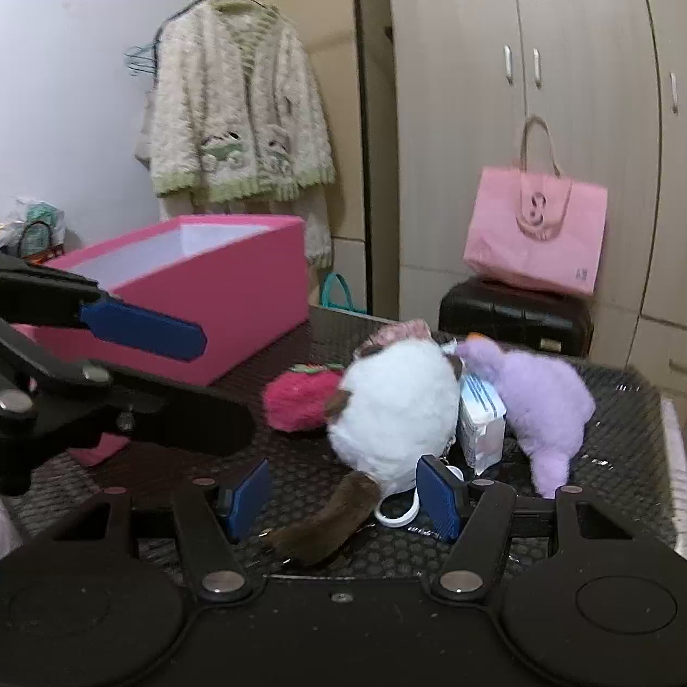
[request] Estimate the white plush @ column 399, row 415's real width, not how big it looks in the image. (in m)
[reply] 0.080
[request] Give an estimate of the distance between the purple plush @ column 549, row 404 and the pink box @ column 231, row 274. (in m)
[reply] 0.254
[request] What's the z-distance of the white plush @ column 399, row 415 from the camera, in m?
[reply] 0.197
